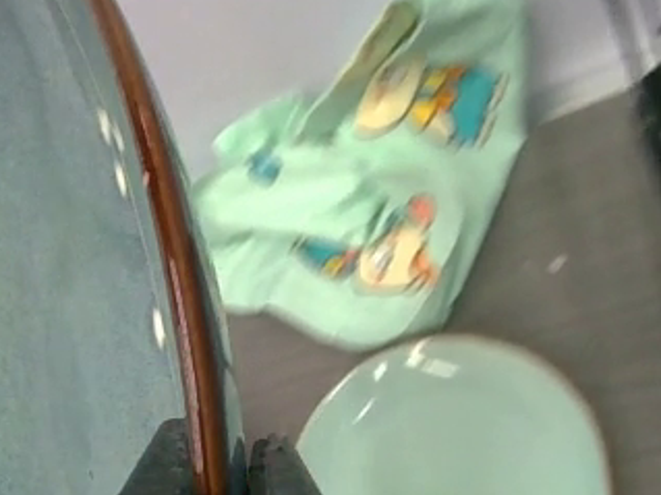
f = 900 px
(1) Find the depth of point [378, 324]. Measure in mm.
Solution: 595 millimeters, roughly.
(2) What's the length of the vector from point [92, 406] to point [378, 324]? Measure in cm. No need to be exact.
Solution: Around 40 centimeters.
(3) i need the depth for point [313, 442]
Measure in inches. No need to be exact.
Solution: Roughly 22 inches from the viewpoint.
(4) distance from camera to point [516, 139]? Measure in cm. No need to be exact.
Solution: I'd say 61 centimeters.
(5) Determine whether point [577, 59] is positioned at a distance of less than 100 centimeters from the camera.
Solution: yes
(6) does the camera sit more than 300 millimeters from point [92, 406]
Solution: no
